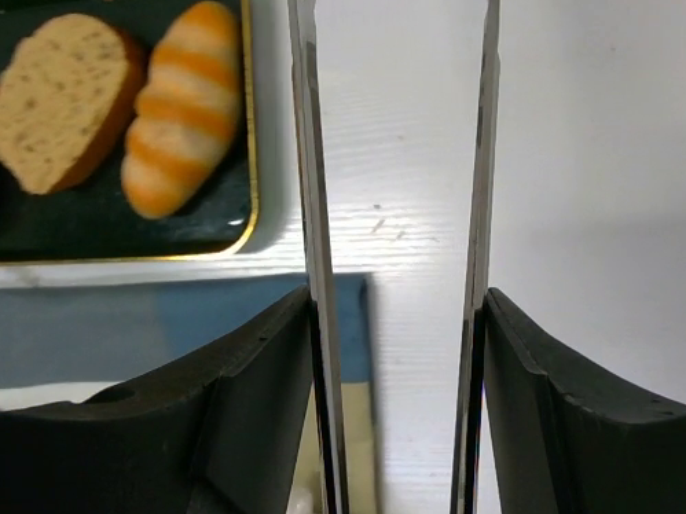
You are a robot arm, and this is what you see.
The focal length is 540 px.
(1) Test item: indicate whether the dark tray seen at (106,228) is located left or right of the gripper. It may not be in the frame, in which case answer "null".
Solution: Left for the dark tray seen at (106,228).
(2) Determine the left-right offset of the rounder slice seen at (62,102) from the fingertips. Give it in centimetres. It may not be in the frame, in which case answer "null".
Solution: 21.6 cm left to line up with the rounder slice seen at (62,102).
(3) tcp to the striped golden roll along the approach axis, how far
Give it in centimetres. It may not be in the frame, in which case answer "null".
Solution: It's 16.5 cm.
